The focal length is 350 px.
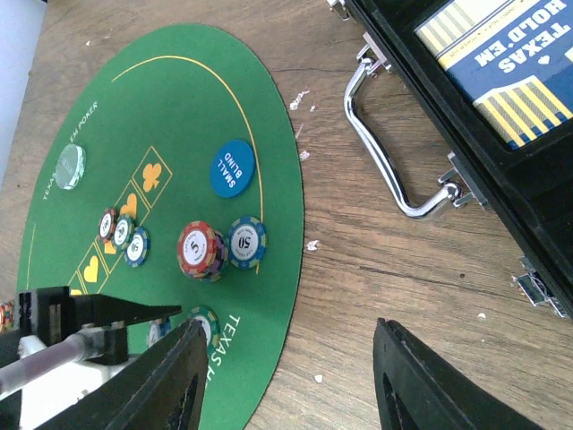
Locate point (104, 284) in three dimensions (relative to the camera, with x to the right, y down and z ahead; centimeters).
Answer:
(-19.5, 7.5, 37.4)

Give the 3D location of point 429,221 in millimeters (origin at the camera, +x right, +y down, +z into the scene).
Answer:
(83, 4, 199)

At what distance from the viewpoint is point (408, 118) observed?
216 mm

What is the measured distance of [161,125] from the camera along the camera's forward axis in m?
0.36

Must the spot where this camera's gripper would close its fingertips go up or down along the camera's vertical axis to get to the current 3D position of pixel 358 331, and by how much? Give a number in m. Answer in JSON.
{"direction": "down", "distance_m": 0.036}

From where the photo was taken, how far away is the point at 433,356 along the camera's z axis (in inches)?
2.76

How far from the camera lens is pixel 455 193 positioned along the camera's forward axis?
0.17 m

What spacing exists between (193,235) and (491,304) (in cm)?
19.8

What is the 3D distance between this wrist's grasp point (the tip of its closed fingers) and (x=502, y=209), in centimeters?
11.4

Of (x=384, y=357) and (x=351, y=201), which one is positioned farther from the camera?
(x=351, y=201)

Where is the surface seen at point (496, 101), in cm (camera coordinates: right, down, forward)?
(10.2, -5.5, 16.7)

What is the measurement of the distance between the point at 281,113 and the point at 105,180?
9.91 inches

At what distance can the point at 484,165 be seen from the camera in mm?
152

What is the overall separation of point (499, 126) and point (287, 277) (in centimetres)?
15.4

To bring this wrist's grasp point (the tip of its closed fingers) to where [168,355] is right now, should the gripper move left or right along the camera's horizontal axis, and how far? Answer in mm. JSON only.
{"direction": "left", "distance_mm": 25}

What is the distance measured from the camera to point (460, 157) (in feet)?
0.54

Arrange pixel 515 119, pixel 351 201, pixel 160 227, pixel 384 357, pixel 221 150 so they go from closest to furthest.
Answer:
pixel 384 357, pixel 515 119, pixel 351 201, pixel 221 150, pixel 160 227

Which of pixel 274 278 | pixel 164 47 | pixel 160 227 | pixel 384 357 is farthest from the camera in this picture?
pixel 164 47

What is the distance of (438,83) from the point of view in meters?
0.17

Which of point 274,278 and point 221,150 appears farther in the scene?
point 221,150

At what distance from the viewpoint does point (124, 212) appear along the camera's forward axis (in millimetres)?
375

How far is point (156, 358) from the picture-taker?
0.07 meters

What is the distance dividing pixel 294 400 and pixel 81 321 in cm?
14.1

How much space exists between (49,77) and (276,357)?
0.60 metres

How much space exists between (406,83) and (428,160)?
0.05 m

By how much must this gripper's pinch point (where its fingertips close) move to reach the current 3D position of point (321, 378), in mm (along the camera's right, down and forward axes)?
(22, 69, 125)

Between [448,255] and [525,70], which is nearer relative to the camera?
[525,70]
